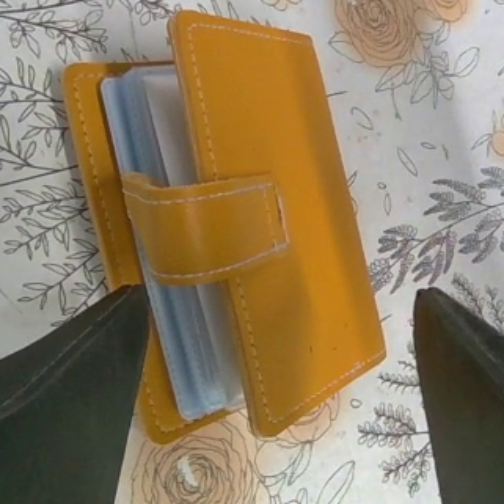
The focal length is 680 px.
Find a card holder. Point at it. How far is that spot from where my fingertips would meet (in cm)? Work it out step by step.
Where the fingertips would meet: pixel (282, 301), depth ≈ 14.9 cm
Card holder: pixel (248, 231), depth ≈ 15.8 cm
Ahead = object depth - fingertip depth = 15.8 - 14.9 = 0.9 cm
Right of the fingertips ≈ -0.8 cm
Down from the fingertips ≈ -1.5 cm
Total distance = √(ahead² + right² + down²) = √(0.9² + (-0.8)² + (-1.5)²) = 1.9 cm
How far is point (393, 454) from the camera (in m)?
0.23
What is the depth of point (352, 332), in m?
0.20
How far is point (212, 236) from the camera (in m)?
0.15
